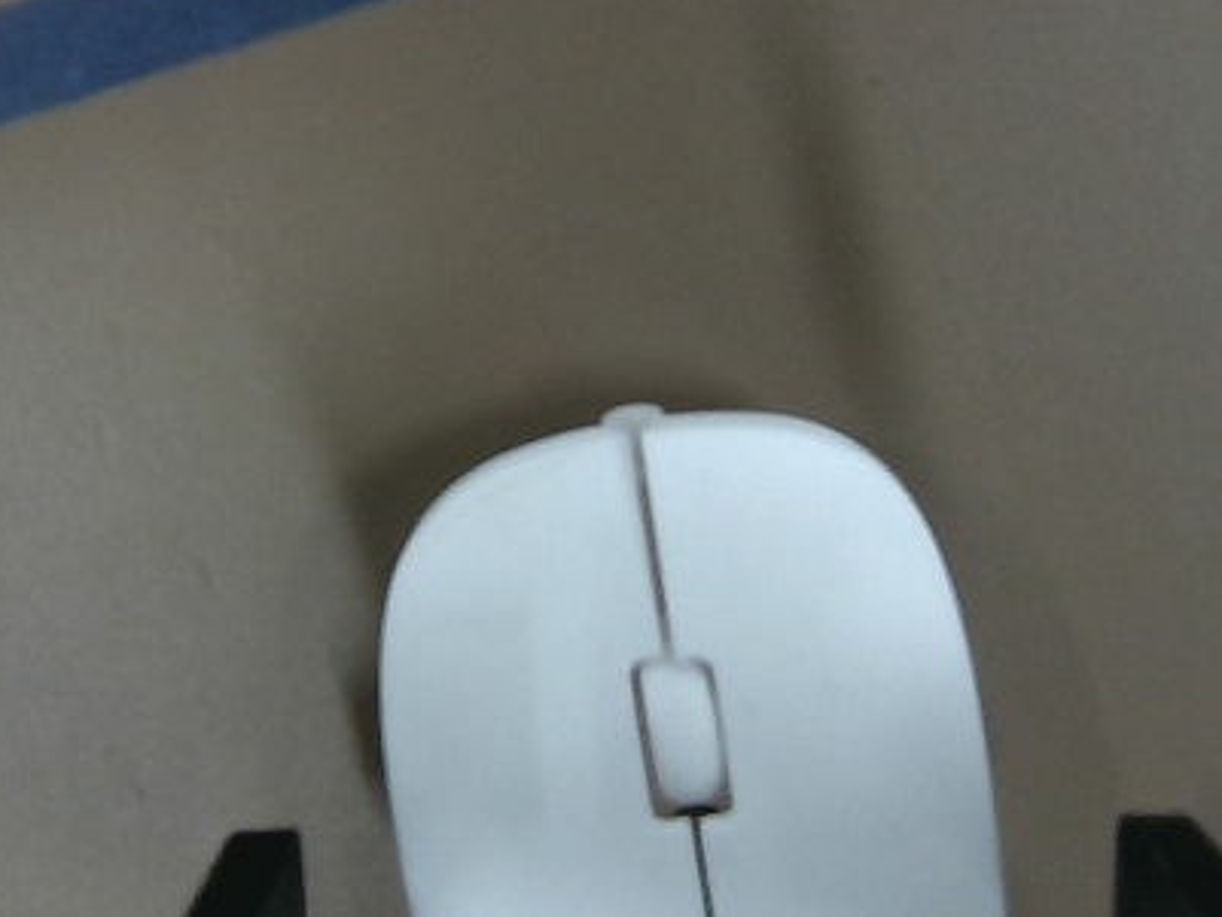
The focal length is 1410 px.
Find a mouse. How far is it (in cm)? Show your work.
Position in the image: (690, 763)
Edge pixels: (384, 770), (983, 733)
Apparent span = √((983 − 384)² + (770 − 733)²) = 600 px
Physical span ≈ 5.7 cm
Depth = focal length × physical span ÷ apparent span = 1410 × 5.7 ÷ 600 = 13.4 cm
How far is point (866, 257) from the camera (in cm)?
14.0
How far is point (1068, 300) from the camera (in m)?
0.142
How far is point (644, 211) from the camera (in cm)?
13.8
